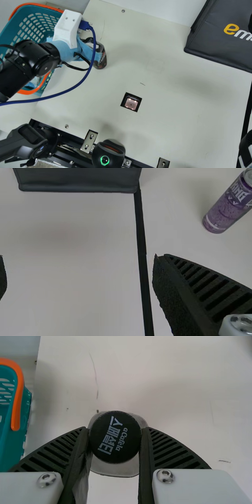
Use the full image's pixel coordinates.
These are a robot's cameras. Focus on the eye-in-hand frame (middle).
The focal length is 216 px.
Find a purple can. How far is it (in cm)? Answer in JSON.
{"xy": [237, 201], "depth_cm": 39.2}
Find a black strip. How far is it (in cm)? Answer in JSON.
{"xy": [142, 253], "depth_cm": 47.1}
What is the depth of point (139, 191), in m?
0.542
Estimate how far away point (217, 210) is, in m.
0.445
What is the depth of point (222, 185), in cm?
55.5
